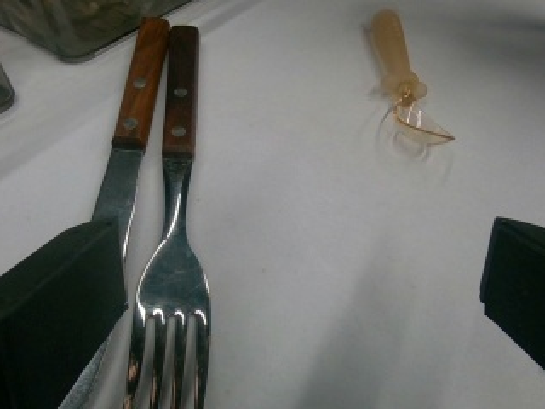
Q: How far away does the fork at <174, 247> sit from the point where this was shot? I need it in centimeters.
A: About 13.3 cm
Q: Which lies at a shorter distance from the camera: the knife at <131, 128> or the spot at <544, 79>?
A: The knife at <131, 128>
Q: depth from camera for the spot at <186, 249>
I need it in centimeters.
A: About 13.4 cm
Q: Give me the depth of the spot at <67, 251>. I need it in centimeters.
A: About 6.8 cm
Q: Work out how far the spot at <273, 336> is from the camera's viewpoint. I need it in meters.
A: About 0.122 m
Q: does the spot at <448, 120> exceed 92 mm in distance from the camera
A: Yes
